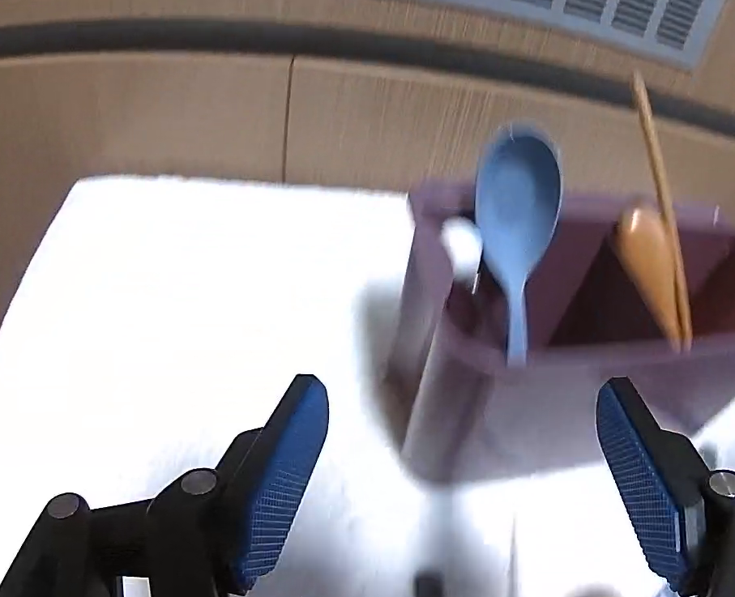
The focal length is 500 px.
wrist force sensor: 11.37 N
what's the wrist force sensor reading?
11.37 N
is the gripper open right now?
yes, it's open
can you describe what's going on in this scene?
a two-fingered gripper with blue pads is open over a white surface, facing a purple container with utensils standing in it. a blue spoon and some wooden-looking utensils stick out of the container. behind it there's a wood-look panel and part of a vent.
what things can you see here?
purple container, blue spoon, wooden utensils, white tabletop, gripper fingers, vent
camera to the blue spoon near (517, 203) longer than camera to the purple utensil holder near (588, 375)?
yes
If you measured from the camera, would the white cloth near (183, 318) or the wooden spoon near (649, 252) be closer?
the wooden spoon
